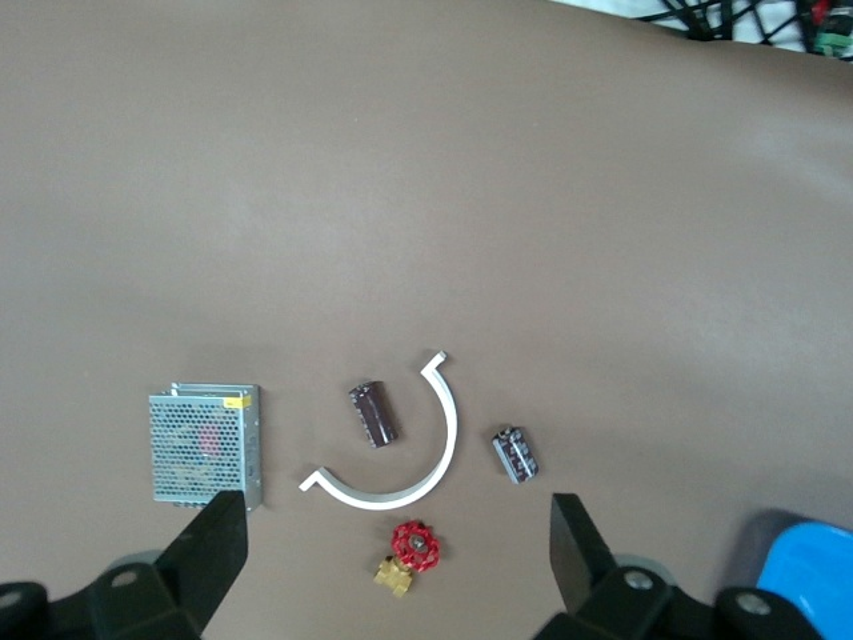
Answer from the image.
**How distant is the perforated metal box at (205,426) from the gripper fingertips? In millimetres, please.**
~413 millimetres

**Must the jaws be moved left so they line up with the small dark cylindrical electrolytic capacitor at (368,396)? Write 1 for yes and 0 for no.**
1

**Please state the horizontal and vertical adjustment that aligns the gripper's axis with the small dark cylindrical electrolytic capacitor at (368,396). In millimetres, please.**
51 millimetres left, then 38 millimetres down

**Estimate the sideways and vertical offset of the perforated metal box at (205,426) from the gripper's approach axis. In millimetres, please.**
215 millimetres left, then 69 millimetres down

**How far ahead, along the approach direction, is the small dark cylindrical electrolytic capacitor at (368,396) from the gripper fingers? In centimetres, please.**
~34.2 centimetres

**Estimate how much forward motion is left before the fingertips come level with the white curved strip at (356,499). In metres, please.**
~0.341 metres

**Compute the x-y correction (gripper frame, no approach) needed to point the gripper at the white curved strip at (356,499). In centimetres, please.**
6.5 centimetres left, then 14.2 centimetres down

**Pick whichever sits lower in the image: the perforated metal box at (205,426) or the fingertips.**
the fingertips

